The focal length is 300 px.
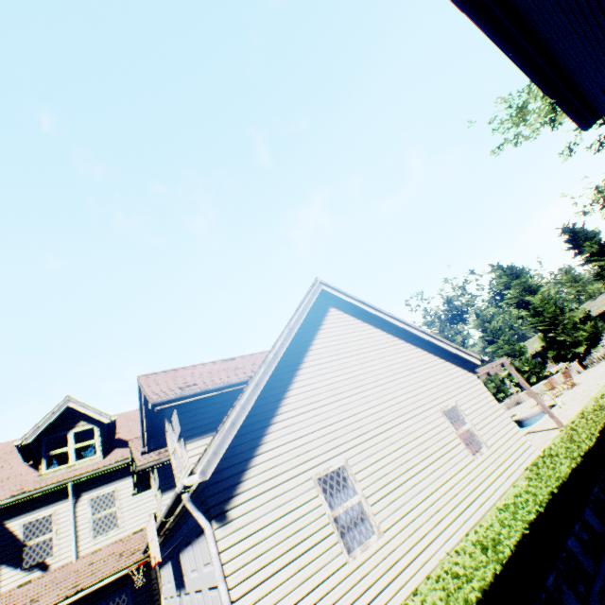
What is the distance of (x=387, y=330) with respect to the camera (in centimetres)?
1099

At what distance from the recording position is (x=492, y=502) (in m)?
7.93

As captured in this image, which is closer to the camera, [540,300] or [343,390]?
[343,390]

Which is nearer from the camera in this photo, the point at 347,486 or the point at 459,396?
the point at 347,486

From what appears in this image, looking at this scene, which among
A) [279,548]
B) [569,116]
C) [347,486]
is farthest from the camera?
[569,116]

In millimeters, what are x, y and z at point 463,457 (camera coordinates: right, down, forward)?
(4550, 4363, 8539)

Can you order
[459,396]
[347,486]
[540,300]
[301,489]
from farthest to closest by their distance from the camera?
[540,300], [459,396], [347,486], [301,489]

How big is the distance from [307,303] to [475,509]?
687 centimetres

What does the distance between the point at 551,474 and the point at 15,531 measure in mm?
17202

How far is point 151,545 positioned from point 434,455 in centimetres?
815

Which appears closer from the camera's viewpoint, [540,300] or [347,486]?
[347,486]

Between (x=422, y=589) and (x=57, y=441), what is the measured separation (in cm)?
1668

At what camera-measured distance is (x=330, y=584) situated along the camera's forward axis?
5328 mm

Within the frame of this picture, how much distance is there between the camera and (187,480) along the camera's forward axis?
4980mm

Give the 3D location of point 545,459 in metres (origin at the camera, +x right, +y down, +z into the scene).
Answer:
(7.15, 4.63, 8.89)

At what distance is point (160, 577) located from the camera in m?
11.2

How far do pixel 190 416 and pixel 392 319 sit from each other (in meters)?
7.22

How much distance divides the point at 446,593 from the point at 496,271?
3810 cm

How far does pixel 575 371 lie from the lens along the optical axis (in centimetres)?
2816

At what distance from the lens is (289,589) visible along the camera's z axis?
5.05 metres

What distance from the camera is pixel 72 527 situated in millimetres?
11367

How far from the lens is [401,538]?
6.36 meters

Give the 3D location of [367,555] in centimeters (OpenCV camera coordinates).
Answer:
(126, 491, 588)
